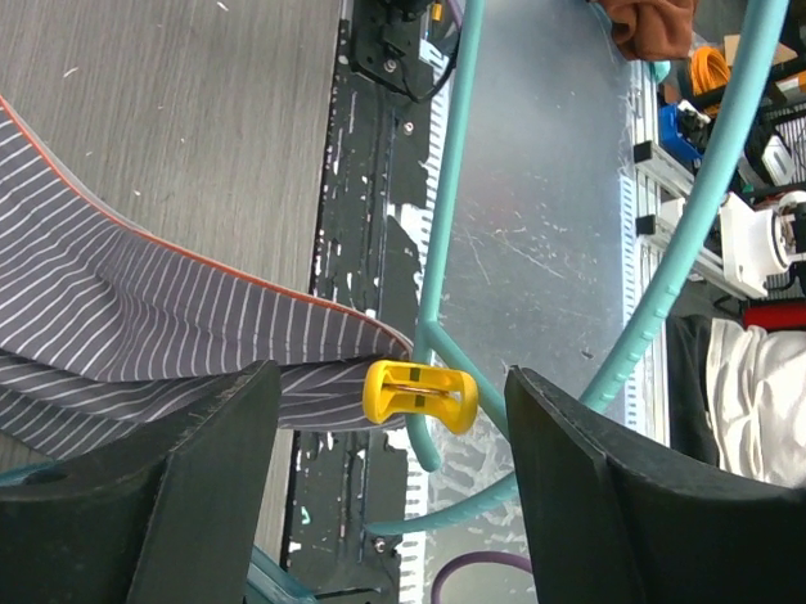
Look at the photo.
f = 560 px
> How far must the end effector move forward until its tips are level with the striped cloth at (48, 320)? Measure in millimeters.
106 millimeters
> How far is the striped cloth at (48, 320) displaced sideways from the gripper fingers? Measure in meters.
left by 0.186 meters
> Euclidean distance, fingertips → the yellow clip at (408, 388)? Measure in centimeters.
0.6 centimeters
